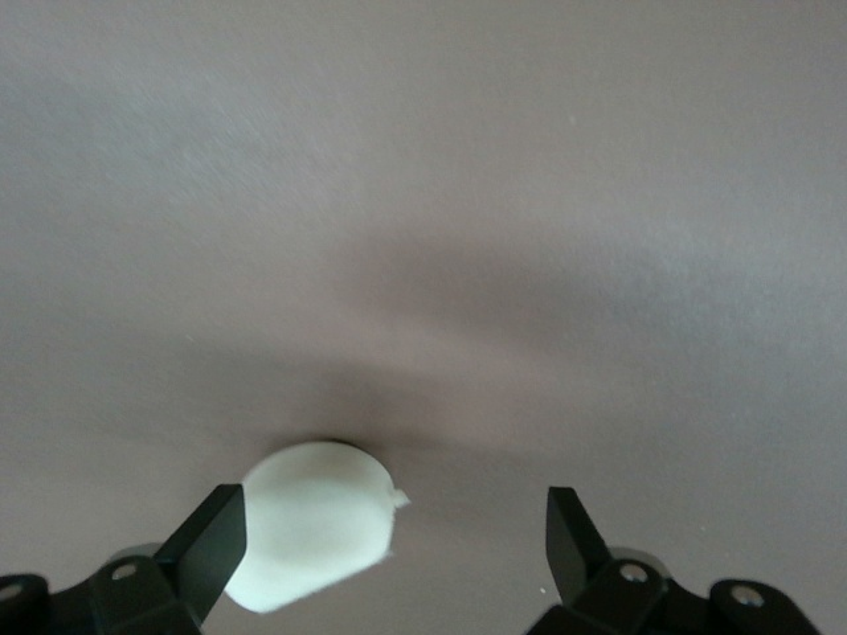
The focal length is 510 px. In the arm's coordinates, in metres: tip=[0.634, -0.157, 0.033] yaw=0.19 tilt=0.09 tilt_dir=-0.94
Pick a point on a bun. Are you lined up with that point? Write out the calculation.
Bun: at (318, 523)
Going straight down, the gripper lands at: (396, 484)
Offset right in the picture ≈ -0.026 m
Offset up in the picture ≈ -0.004 m
Picture right, in the arm's axes = (cos(yaw), sin(yaw)) = (cos(0.19), sin(0.19)) = (0.982, 0.189)
Picture up, in the arm's axes = (-sin(yaw), cos(yaw)) = (-0.189, 0.982)
Move = offset right × picture right + offset up × picture up = -0.026 × (0.982, 0.189) + (-0.004) × (-0.189, 0.982) = (-0.025, -0.009) m
Goal = tip + move = (0.634, -0.157) + (-0.025, -0.009) = (0.609, -0.166) m
Length of the move = √((-0.025)² + (-0.009)²) = 0.027 m
Lined up (within 0.02 m)? 0.027 ≥ 0.02, so no
